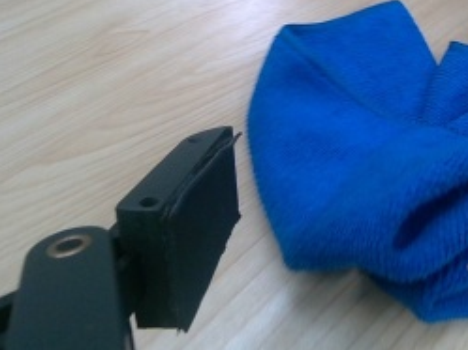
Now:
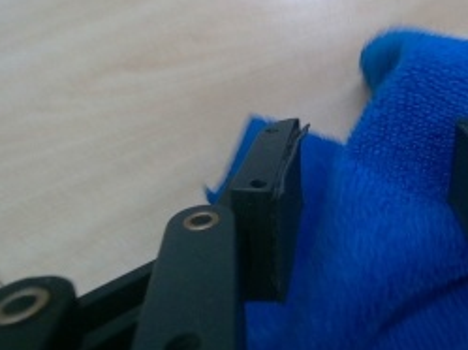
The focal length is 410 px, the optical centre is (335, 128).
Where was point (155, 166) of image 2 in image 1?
hidden
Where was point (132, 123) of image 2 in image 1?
[45, 212]
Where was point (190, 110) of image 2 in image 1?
[99, 192]
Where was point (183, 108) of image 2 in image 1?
[92, 191]
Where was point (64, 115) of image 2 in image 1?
out of view
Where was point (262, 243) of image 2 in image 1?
on the gripper
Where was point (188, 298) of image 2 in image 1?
on the gripper
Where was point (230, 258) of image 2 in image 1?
on the gripper
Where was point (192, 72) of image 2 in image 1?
[100, 157]
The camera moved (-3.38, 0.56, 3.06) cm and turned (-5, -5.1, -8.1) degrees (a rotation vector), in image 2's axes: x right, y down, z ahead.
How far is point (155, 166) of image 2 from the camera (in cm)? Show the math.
Same point in image 1: hidden, so can't triangulate
Depth by eye ≈ 14.7 cm
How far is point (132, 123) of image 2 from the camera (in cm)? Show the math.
Same point in image 1: (45, 212)
Lens distortion: small
With the camera's turn undone = (45, 212) rotated by (5, 5.1, 8.1) degrees = (93, 135)
Disparity in x = 93 − 132 = -39 px
Pixels from centre = 93 − 335 = -242 px
Depth = (focal length × move right − pixels from centre × move ahead) / disparity = (410 × (-3.38) − (-242) × 3.06) / (-39) = (-1385.8 − (-740.52)) / (-39) = -645.28 / (-39) = 16.5 cm
